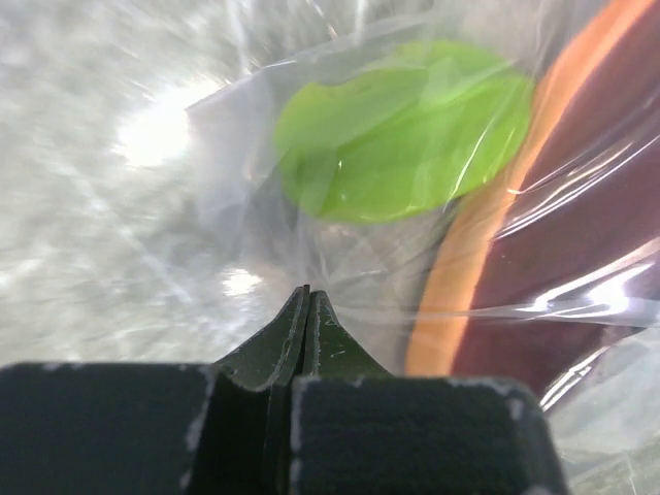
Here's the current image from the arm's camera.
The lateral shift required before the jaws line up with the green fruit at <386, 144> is 0.03 metres to the right.
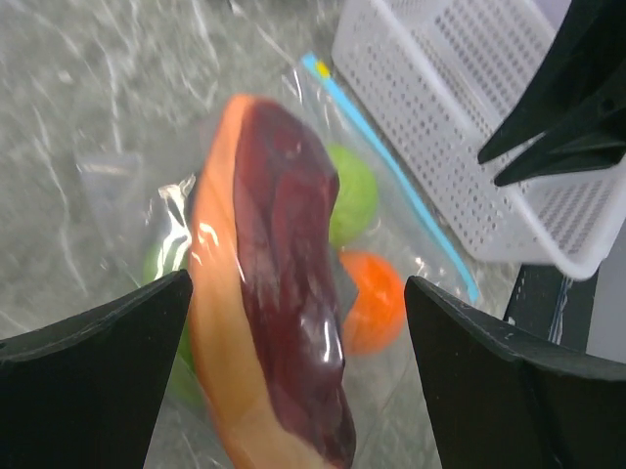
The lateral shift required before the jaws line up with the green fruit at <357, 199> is 0.04 metres to the right.
